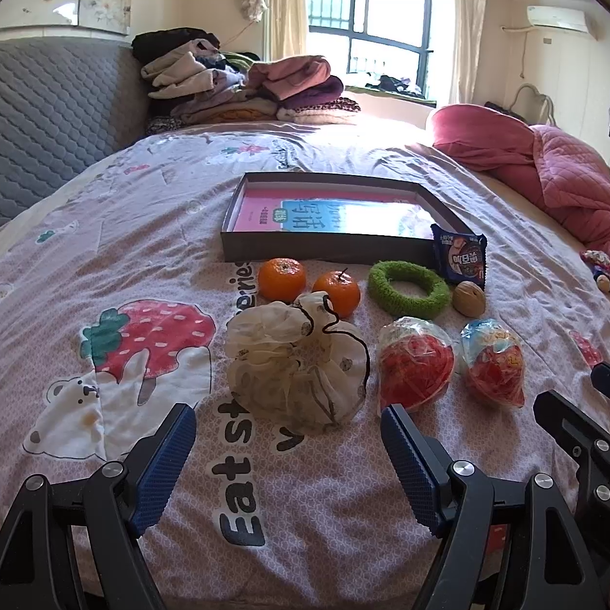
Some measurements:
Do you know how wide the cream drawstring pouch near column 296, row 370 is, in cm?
About 8.7 centimeters across.
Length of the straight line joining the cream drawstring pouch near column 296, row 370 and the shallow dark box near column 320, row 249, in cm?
Around 16.2 centimeters.
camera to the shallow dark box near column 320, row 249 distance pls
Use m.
0.293 meters.
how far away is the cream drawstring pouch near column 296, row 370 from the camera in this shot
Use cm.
The depth is 17.1 centimeters.
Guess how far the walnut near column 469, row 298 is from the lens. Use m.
Its depth is about 0.235 meters.
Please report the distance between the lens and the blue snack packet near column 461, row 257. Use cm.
Depth: 26.6 centimeters.
